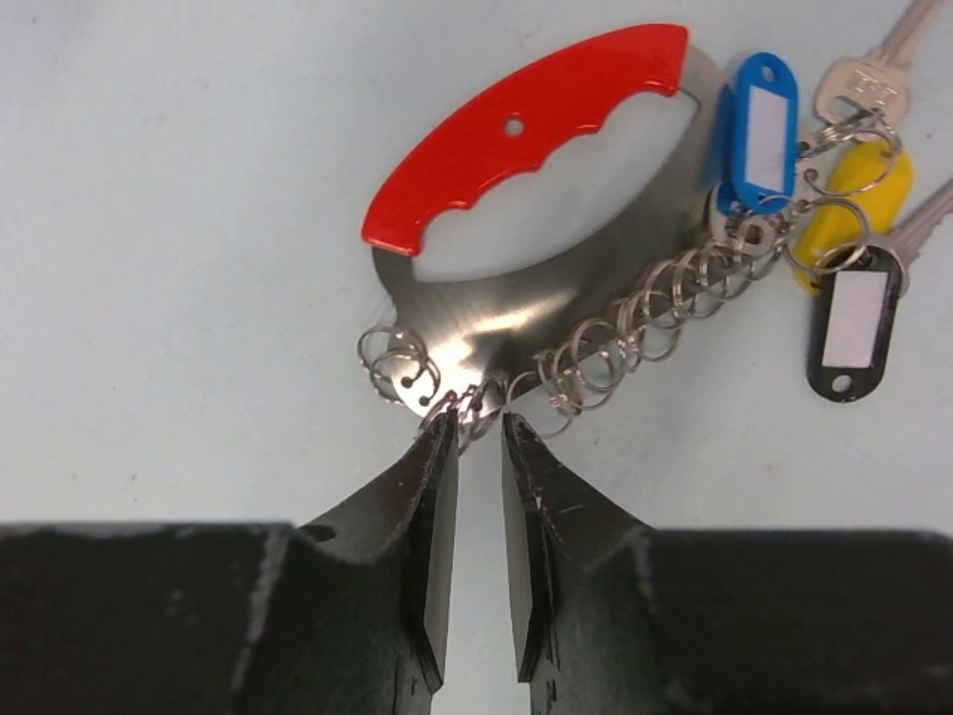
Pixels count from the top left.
Which is the shorter reach from the fingertips, the red curved grip or the blue tag near (x=763, y=131)? Answer: the red curved grip
What forward distance along the gripper's pointing direction separates the fingertips from the yellow tag near (x=858, y=180)? [meters] No need to be exact. Answer: roughly 0.07 metres
I need to center on the black-framed tag near (x=849, y=321). Shift left or right? Answer: right
Report the distance the black-framed tag near (x=849, y=321) lies ahead of the fingertips along the gripper's heading. [meters] No need to be exact. Answer: roughly 0.04 metres
How far is it from the fingertips to the steel plate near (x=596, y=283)? [meters] No need to be exact. Answer: roughly 0.07 metres
